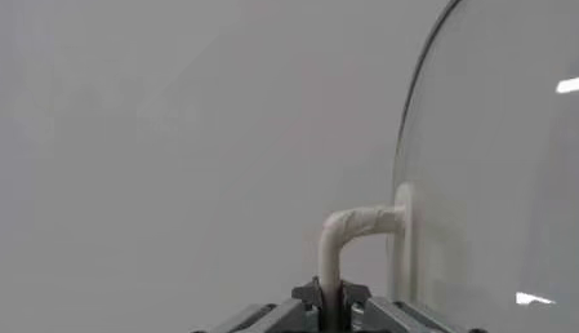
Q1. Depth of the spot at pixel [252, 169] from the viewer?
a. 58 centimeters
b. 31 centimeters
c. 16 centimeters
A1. a

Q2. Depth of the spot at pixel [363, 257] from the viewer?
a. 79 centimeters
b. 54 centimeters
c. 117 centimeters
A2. b

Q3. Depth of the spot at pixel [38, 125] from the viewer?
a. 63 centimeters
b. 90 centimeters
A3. a

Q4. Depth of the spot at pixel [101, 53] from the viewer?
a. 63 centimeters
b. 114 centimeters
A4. a

